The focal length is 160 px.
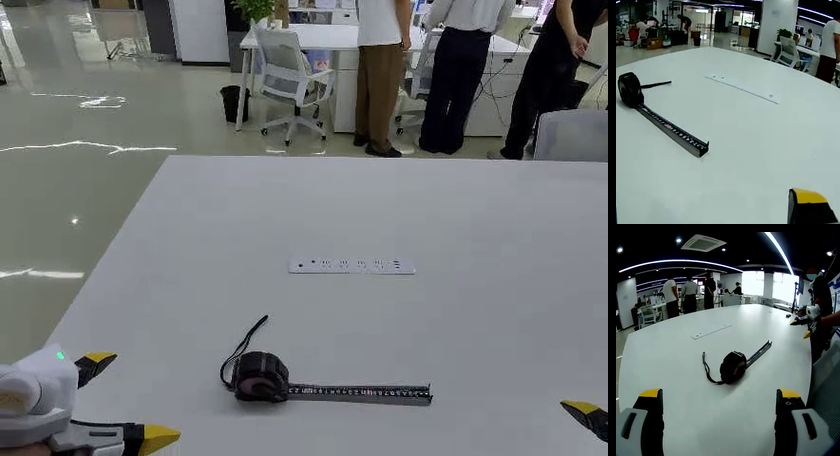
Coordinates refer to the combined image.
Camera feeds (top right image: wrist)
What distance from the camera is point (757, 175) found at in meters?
0.26

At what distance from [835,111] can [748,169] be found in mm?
498

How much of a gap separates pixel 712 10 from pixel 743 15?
1237mm

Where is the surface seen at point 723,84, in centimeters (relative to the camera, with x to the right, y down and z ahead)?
(-1.5, -9.8, 57.5)

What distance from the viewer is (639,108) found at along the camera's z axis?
0.37 metres

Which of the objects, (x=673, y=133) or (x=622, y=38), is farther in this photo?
(x=622, y=38)

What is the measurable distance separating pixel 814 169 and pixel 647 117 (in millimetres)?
393

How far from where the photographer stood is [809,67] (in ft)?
9.13

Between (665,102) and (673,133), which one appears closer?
(673,133)

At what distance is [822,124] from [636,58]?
4.06 metres

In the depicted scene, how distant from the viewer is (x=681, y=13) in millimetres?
5261

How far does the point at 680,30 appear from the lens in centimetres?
464.1

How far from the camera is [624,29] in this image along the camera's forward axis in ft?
14.56

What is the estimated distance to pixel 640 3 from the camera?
4.70 metres

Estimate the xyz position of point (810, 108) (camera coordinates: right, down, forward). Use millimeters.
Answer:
(294, -12, 516)

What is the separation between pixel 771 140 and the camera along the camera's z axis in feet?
1.14

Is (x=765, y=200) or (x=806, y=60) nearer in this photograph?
(x=765, y=200)
